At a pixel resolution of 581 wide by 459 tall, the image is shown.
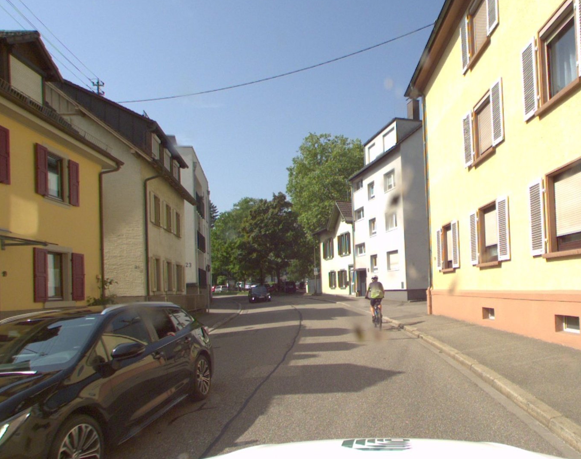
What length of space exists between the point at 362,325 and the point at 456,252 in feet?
13.6

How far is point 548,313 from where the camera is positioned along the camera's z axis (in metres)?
7.22

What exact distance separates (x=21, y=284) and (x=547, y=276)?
39.8ft

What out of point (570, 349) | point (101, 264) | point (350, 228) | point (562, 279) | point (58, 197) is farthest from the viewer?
point (350, 228)

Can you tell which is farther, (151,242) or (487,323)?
(151,242)

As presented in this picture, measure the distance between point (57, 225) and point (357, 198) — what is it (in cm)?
2545

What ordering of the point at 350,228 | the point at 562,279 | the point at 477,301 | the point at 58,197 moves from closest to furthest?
1. the point at 562,279
2. the point at 477,301
3. the point at 58,197
4. the point at 350,228

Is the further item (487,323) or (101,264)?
(101,264)

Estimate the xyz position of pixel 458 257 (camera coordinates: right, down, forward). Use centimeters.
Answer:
(541, 83, 1262)

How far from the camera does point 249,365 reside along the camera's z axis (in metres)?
8.12

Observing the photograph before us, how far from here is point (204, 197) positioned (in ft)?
129

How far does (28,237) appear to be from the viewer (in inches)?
470

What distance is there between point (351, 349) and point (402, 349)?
1191 mm

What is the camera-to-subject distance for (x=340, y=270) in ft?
129

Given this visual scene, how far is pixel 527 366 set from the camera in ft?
18.6

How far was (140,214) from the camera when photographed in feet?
60.1

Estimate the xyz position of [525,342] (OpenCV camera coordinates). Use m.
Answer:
(4.75, 2.21, 7.50)

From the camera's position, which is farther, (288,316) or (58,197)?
(288,316)

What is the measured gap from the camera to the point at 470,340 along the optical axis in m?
8.58

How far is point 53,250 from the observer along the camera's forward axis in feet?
42.2

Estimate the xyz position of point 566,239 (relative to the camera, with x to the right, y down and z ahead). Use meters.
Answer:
(5.44, 0.15, 7.39)

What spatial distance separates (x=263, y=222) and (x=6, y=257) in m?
44.5

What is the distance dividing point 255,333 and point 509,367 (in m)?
9.54
